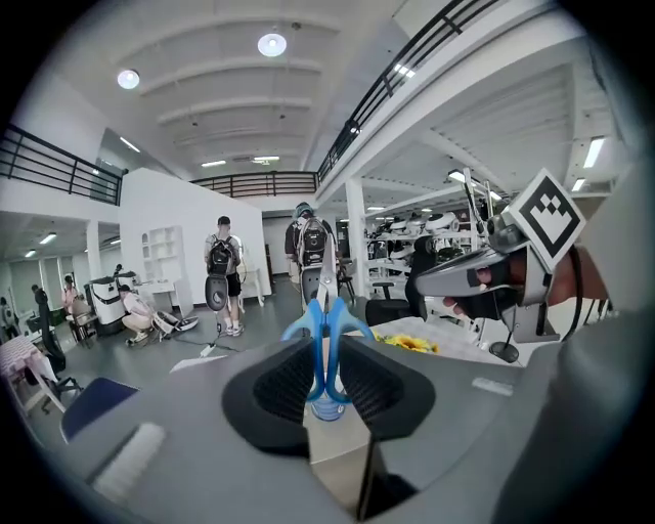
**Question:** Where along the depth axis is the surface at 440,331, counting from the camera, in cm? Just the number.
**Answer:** 55.8

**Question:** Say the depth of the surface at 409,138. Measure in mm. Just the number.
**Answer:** 1491

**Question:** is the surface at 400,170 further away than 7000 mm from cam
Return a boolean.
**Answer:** false

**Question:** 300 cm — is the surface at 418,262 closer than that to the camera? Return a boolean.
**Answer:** true

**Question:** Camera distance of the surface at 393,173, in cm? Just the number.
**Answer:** 317.2

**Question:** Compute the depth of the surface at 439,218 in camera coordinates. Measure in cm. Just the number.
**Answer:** 142.3

